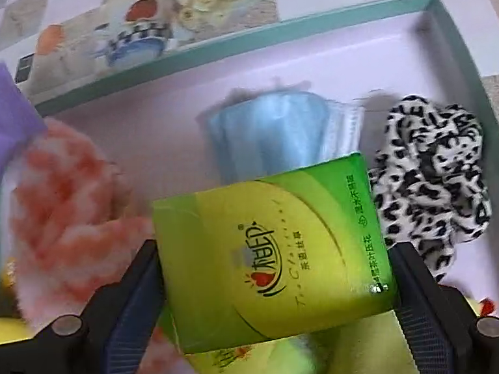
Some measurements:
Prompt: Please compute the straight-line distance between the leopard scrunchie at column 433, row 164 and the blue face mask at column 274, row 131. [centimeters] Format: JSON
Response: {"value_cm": 7.4}

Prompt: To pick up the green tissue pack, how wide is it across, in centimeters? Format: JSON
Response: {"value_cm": 6.0}

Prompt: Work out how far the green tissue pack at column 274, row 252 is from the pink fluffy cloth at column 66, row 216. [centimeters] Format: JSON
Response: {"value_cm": 10.1}

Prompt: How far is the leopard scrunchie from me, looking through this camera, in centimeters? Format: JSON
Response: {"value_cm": 16.6}

